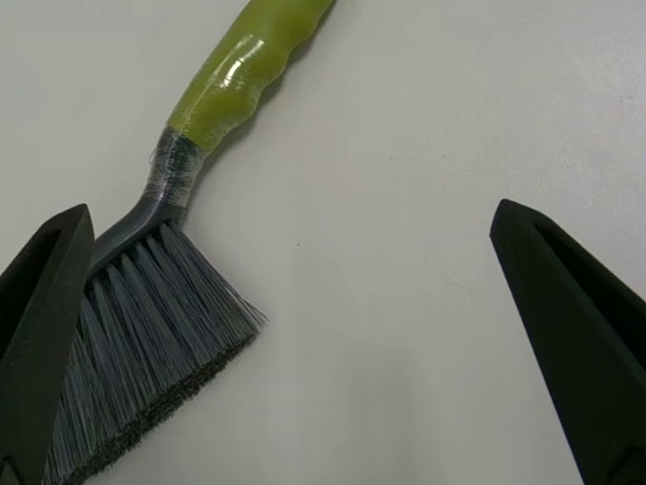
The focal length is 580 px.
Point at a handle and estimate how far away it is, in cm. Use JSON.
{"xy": [280, 16], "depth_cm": 24.2}
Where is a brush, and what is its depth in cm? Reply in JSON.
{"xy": [169, 321], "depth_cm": 24.5}
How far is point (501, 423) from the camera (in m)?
0.222
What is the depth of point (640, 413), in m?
0.077
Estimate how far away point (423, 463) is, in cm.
23.1
